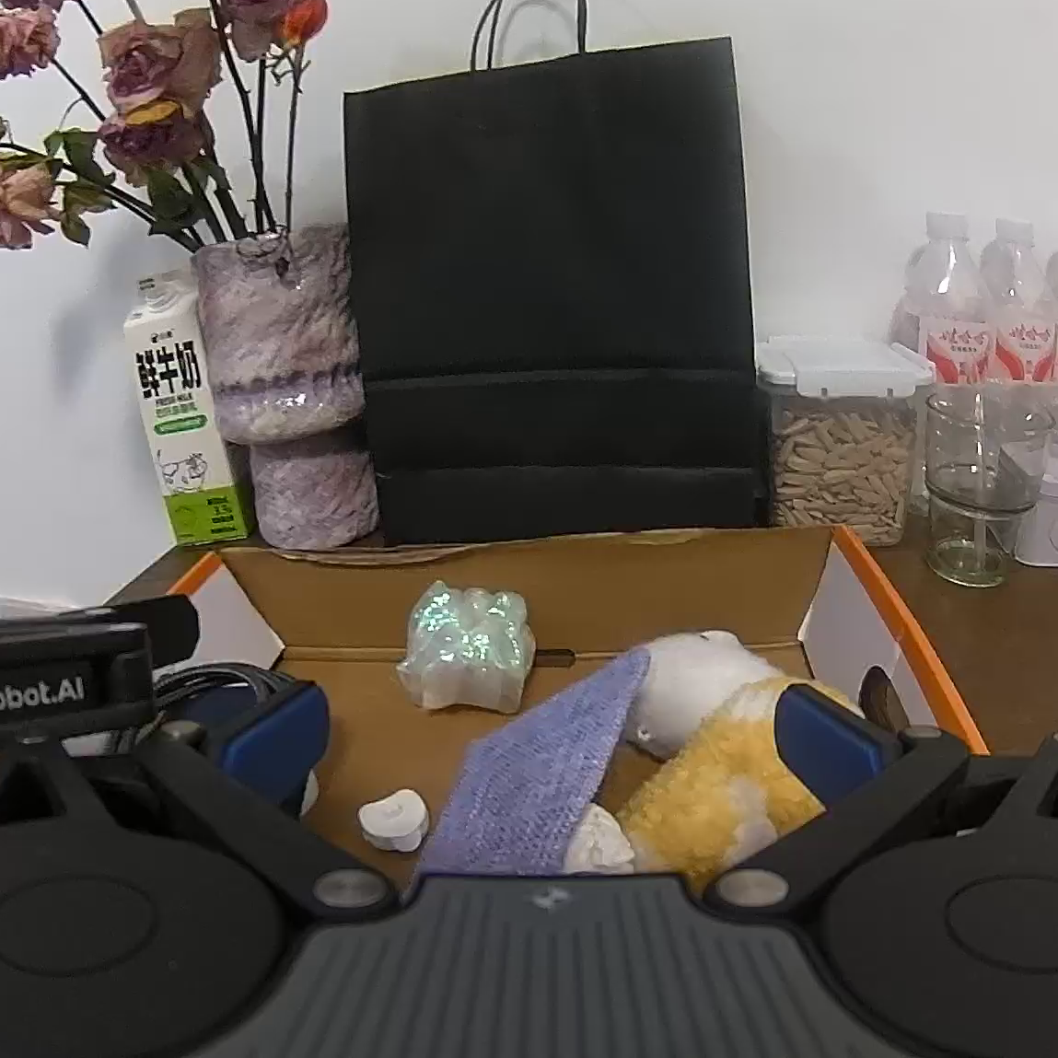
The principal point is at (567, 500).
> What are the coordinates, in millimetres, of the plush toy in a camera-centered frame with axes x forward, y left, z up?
(197, -54, -79)
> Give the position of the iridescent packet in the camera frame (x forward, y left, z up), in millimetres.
(294, 36, -51)
